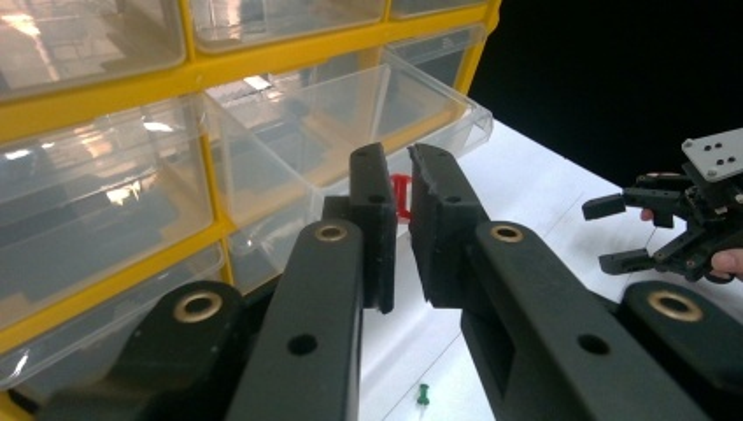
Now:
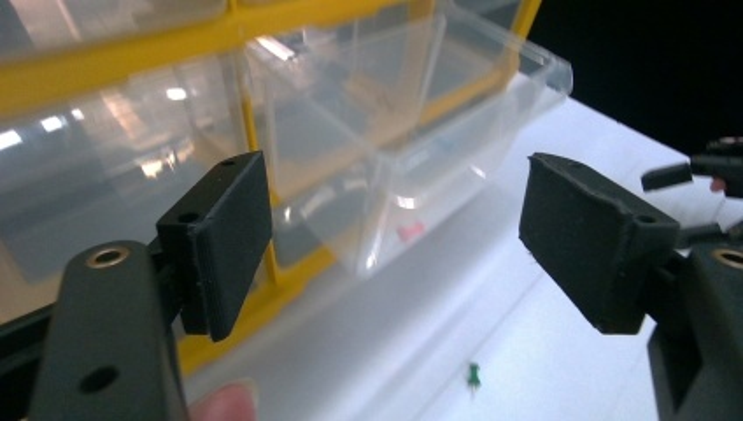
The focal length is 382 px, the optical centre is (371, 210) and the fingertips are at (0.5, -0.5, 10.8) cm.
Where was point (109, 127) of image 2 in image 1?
[77, 155]
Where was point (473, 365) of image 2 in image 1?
[423, 384]
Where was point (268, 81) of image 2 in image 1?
[223, 120]
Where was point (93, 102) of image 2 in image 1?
[62, 134]
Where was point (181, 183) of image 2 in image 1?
[144, 210]
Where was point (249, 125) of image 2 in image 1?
[207, 158]
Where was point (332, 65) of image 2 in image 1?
[295, 102]
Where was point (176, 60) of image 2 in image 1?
[138, 102]
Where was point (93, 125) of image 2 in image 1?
[61, 153]
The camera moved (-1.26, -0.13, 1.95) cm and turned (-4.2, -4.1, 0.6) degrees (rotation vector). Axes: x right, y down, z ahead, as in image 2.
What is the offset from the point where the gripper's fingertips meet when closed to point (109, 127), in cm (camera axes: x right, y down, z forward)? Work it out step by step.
Same point in image 1: (77, 155)
Lens distortion: small
Without the rotation = (77, 155) rotated by (4.2, 4.1, -0.6) degrees = (114, 132)
Shift in x = 114 - 109 = 5 px, too small to triangulate
Estimated depth: about 12.9 cm
Right of the camera: about -9.0 cm
Down from the camera: about -2.9 cm
Offset = (right, down, depth) - fingertips = (-9.0, -2.9, 12.9) - (0.5, -0.5, 10.8) = (-9.5, -2.4, 2.1) cm
Between the fingers? no
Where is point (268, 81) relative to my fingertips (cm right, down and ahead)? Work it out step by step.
Same point in image 1: (223, 120)
Lens distortion: small, but the point shifts too little to triangulate reliably
Estimated depth: about 14.4 cm
Right of the camera = (x - centre x) * depth / focal length = (268 - 371) * 14.4 / 382 = -3.9 cm
Down from the camera = (y - centre y) * depth / focal length = (81 - 210) * 14.4 / 382 = -4.9 cm
Offset = (right, down, depth) - fingertips = (-3.9, -4.9, 14.4) - (0.5, -0.5, 10.8) = (-4.4, -4.4, 3.6) cm
Between the fingers? no
